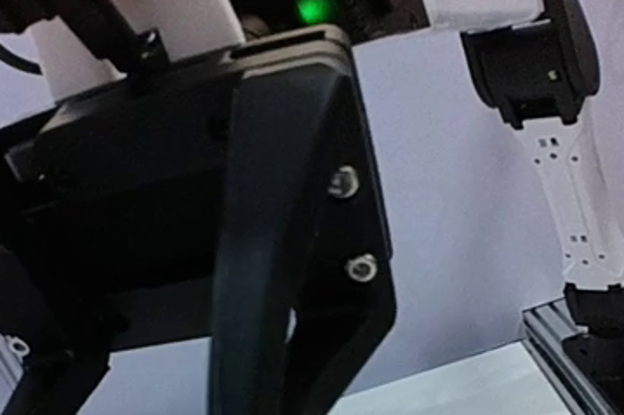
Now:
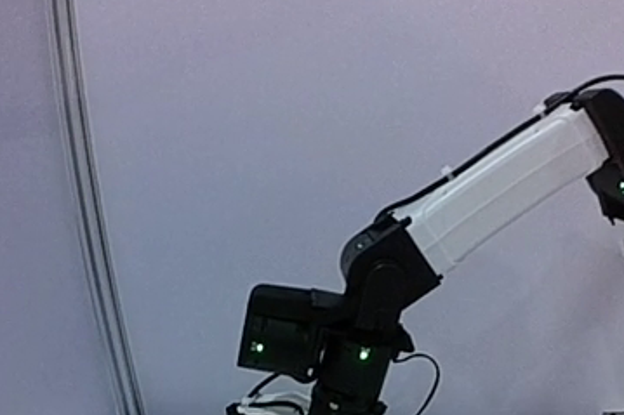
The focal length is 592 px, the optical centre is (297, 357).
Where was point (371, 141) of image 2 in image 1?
hidden
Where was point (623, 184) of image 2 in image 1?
moved
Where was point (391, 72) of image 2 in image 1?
hidden
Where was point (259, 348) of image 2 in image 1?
moved
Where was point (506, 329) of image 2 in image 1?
[402, 258]
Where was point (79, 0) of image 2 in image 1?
out of view
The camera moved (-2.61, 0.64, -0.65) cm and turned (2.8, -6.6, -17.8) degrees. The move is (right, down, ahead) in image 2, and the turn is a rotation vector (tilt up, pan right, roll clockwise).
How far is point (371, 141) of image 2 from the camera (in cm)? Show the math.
In image 1: hidden, so can't triangulate
Estimated depth ≈ 72.3 cm
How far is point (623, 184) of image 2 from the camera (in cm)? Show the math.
In image 1: it moved, so can't triangulate
Estimated depth ≈ 41.9 cm
